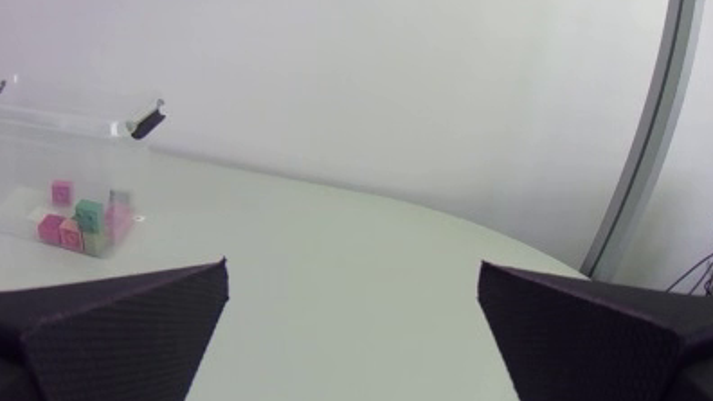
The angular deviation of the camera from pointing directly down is 67°.
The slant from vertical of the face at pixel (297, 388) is 90°.
